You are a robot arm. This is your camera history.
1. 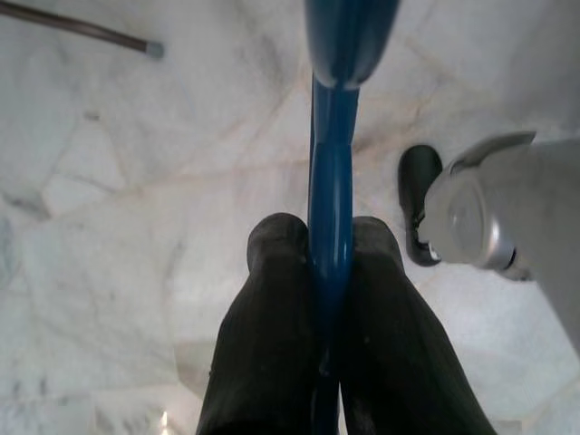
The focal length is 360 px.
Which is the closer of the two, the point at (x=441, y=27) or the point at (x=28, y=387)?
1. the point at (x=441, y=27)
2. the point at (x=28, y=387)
1. the point at (x=441, y=27)

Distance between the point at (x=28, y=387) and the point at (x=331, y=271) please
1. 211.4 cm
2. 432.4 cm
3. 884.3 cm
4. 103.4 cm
4. 103.4 cm

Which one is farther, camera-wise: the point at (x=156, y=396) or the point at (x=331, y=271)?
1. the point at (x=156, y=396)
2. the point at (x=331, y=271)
1. the point at (x=156, y=396)

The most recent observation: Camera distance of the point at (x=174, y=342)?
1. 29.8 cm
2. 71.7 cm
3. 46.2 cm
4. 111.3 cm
2. 71.7 cm

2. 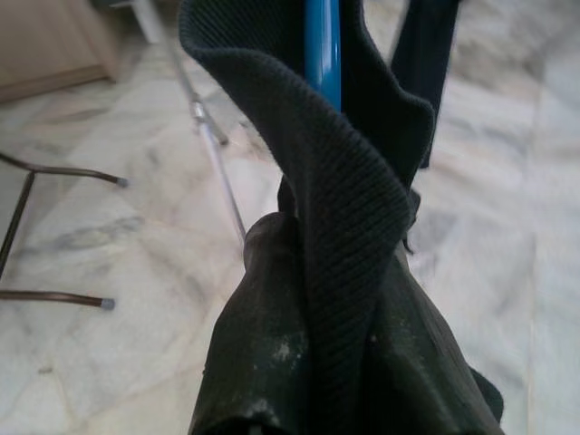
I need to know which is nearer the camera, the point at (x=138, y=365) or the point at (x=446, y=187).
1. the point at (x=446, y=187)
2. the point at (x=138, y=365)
2. the point at (x=138, y=365)

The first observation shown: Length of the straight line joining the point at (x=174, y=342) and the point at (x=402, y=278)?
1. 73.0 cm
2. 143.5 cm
1. 73.0 cm

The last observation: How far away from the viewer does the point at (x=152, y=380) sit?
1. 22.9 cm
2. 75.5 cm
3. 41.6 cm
2. 75.5 cm

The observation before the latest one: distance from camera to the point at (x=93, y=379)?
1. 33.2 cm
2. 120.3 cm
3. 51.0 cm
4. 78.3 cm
4. 78.3 cm

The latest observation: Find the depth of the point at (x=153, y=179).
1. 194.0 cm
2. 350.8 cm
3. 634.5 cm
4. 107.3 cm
4. 107.3 cm

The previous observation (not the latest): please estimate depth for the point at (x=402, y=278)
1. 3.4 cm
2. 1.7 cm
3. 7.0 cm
3. 7.0 cm

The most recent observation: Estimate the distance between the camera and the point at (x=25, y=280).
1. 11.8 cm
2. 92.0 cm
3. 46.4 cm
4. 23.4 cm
2. 92.0 cm

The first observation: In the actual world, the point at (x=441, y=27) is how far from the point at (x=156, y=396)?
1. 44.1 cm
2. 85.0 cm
2. 85.0 cm

